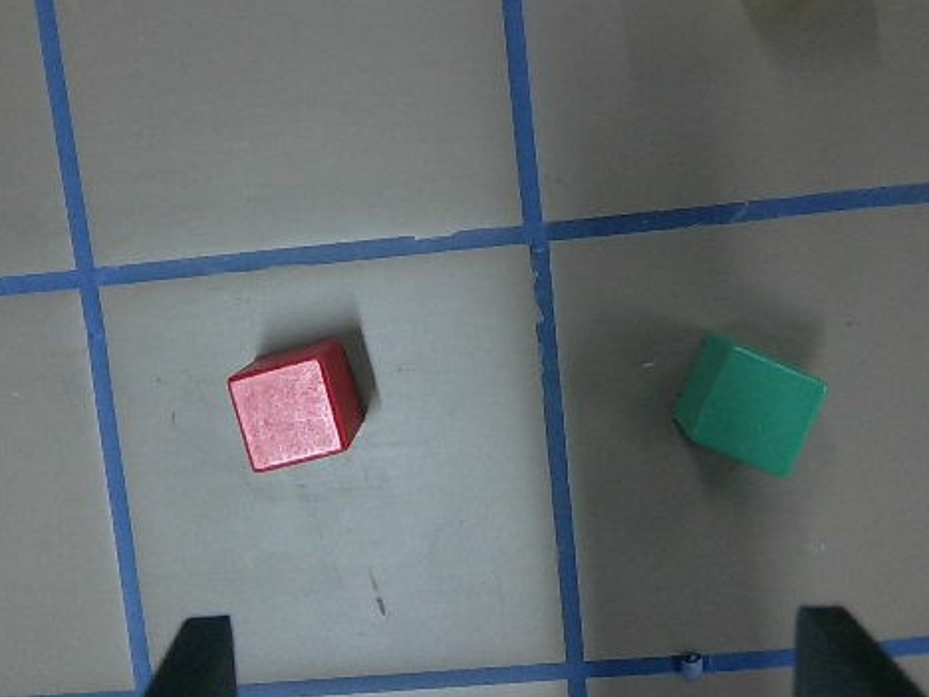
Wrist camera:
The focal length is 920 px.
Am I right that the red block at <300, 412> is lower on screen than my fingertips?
no
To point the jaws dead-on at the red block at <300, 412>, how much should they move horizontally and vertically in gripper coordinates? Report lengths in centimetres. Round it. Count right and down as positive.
[-8, 3]
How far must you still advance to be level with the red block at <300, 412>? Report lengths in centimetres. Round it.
28
